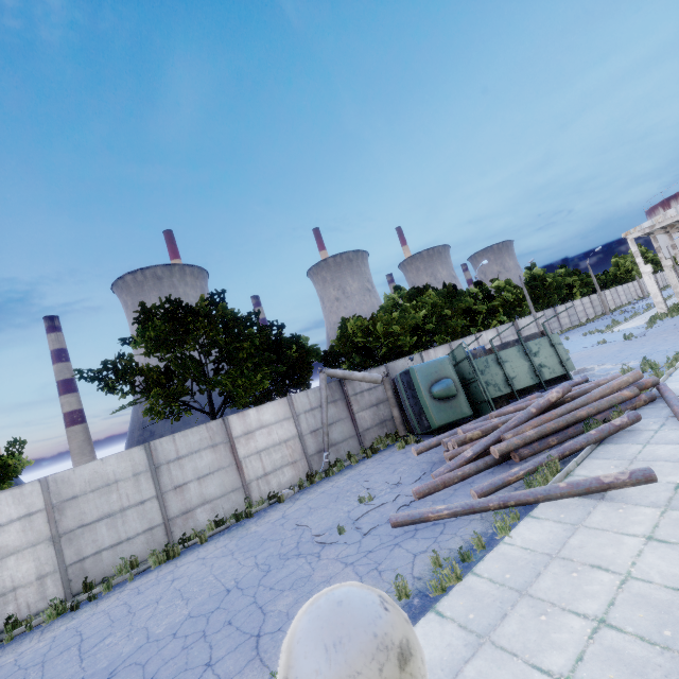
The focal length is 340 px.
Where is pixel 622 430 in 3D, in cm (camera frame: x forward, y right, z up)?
(930, 775, -249)

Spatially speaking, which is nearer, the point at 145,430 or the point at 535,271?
the point at 535,271

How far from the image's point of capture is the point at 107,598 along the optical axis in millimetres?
9500

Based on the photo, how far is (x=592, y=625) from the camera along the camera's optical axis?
426 cm

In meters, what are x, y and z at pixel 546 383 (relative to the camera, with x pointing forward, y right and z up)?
(16.75, 10.23, -2.17)

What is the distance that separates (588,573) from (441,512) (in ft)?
10.2

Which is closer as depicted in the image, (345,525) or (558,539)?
(558,539)

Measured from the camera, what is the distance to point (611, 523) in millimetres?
5988

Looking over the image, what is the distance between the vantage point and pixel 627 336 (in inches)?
955

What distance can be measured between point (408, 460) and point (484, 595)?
781 centimetres

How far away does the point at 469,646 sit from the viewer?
4512 millimetres

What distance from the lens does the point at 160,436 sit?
7444cm

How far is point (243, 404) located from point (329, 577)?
48.3ft

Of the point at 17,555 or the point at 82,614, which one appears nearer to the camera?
the point at 82,614

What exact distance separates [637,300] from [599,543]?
247 feet

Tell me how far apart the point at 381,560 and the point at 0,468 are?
14162mm

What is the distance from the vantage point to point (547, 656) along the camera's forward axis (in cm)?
406

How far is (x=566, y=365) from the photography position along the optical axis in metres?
16.6

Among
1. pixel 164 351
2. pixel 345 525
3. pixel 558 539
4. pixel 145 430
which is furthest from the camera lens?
pixel 145 430

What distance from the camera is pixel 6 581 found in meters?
9.76

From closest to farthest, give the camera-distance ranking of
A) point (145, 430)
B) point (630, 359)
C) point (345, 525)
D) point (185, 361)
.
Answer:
point (345, 525)
point (185, 361)
point (630, 359)
point (145, 430)

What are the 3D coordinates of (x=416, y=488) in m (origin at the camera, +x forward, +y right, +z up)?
(9.37, 2.12, -4.11)

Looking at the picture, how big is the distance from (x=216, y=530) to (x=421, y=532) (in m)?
7.81
